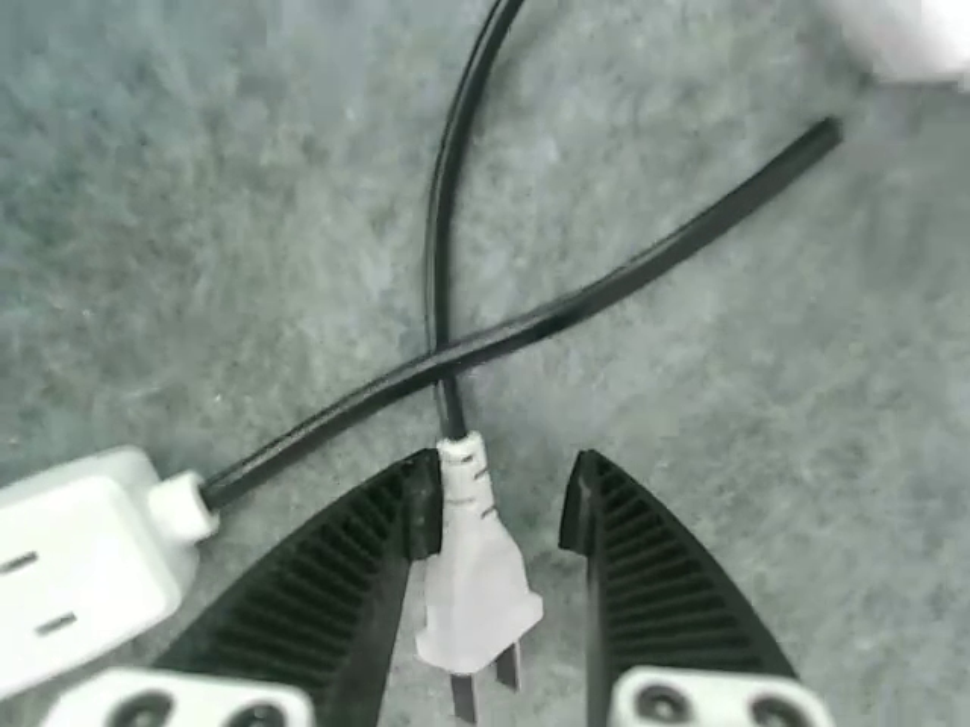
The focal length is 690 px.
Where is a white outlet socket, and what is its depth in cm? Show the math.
Position in the image: (78, 567)
Opposite edges: (48, 469), (124, 641)
Apparent size = √((124 - 48)² + (641 - 469)²) = 188 px
Physical size ≈ 3.4 cm
Depth = focal length × physical size / apparent size = 690 × 3.4 / 188 = 12.5 cm
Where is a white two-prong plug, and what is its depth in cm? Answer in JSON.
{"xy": [475, 585], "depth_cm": 13.0}
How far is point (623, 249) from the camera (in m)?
0.134
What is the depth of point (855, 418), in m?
0.148
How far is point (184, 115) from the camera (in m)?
0.121
